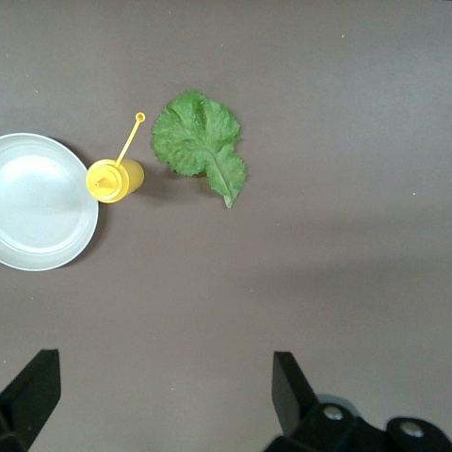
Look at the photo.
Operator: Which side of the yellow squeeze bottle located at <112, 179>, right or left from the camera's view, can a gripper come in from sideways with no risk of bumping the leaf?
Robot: left
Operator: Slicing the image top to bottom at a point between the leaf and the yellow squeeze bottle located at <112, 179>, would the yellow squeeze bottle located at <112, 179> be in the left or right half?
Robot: left
